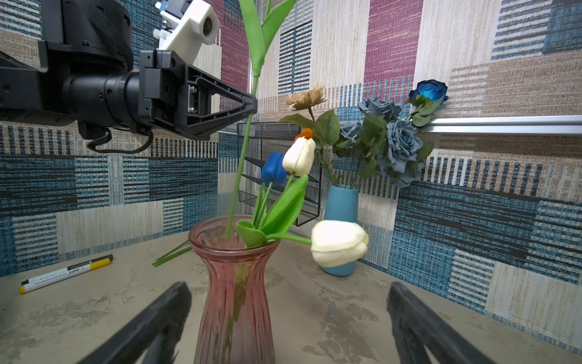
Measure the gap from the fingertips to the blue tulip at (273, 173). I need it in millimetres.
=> 188 millimeters
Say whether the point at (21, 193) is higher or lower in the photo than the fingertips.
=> higher
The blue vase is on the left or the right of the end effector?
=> right
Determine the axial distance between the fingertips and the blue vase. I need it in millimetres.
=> 373 millimeters
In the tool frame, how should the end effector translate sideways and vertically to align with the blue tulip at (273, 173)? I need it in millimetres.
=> 16 millimeters to the left, then 29 millimeters down
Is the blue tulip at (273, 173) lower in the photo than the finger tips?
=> no
